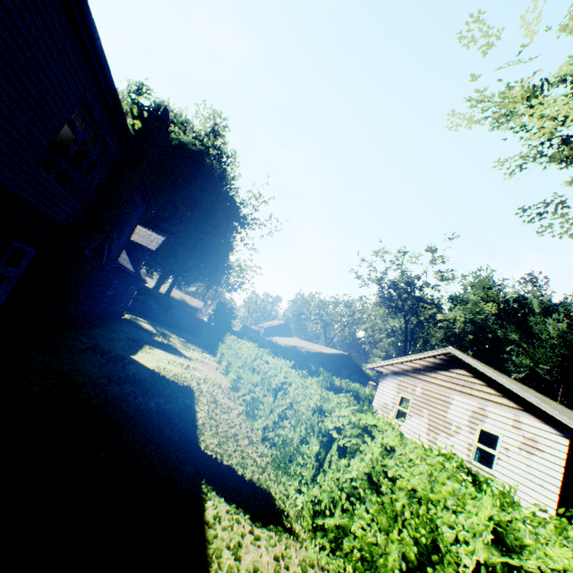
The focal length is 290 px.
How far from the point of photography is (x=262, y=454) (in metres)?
8.04

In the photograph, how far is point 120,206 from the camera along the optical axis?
33.5 ft

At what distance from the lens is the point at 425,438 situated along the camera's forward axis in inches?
581

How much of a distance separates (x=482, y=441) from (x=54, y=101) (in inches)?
1160

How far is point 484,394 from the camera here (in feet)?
43.2

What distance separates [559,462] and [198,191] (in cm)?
4315

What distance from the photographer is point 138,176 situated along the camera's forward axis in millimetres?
10477

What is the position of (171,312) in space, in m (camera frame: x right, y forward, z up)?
(-14.82, 36.91, -3.29)

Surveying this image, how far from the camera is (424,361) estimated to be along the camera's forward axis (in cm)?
1697

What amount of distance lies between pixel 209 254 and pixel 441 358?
168ft

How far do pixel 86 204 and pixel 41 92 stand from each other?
4171 millimetres

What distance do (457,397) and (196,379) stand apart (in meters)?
12.8

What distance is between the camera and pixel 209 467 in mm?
6164

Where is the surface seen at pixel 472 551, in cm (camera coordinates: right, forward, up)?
(200, 309, -286)

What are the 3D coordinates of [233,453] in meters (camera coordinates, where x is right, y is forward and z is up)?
(-1.35, 7.24, -4.22)

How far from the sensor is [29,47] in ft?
16.0

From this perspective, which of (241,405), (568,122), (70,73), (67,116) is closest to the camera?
(568,122)

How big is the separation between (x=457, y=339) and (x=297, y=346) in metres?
43.1

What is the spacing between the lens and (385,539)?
423cm

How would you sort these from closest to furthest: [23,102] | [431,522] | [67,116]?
1. [431,522]
2. [23,102]
3. [67,116]

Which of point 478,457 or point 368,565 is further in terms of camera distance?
point 478,457

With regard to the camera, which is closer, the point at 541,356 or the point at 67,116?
the point at 67,116

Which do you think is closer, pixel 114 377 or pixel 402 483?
pixel 402 483
